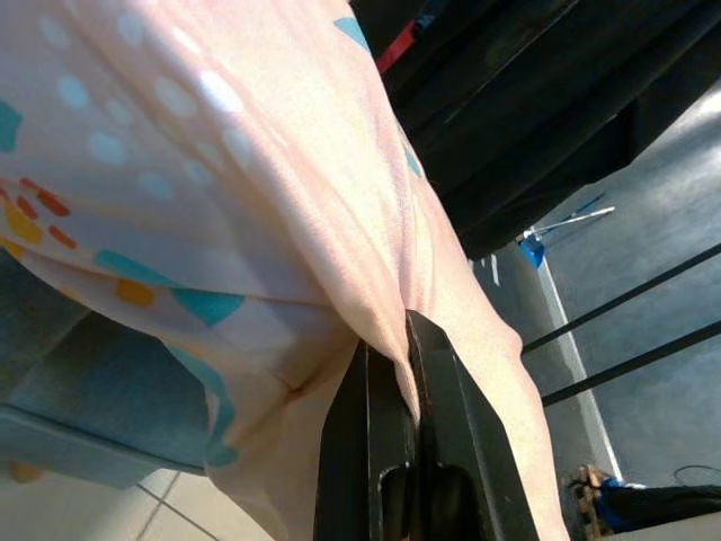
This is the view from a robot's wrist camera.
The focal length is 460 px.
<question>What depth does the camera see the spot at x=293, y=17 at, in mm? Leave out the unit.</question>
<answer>115</answer>
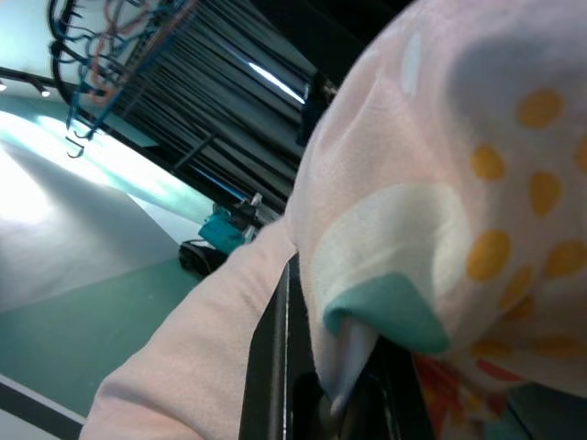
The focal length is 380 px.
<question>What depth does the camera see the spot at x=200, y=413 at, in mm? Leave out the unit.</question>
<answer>103</answer>
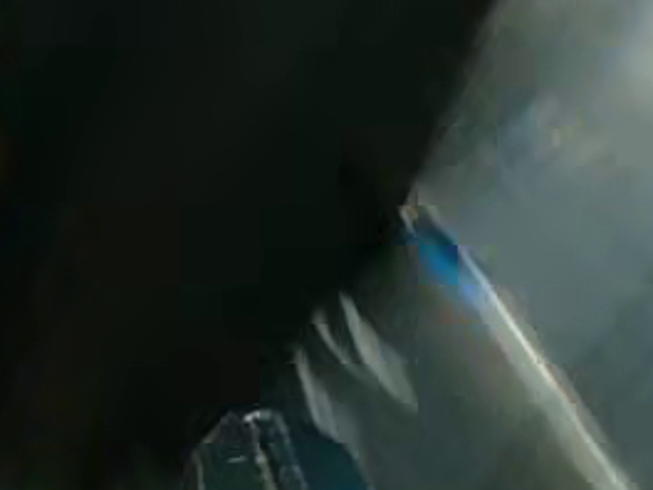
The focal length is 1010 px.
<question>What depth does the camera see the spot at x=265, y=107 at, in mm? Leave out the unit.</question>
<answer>829</answer>
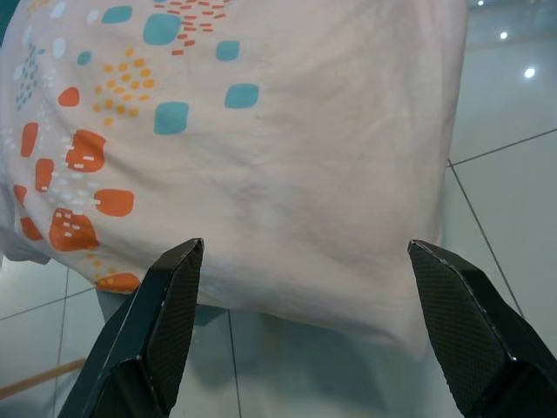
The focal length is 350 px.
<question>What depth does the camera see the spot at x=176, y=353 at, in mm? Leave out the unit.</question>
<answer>81</answer>
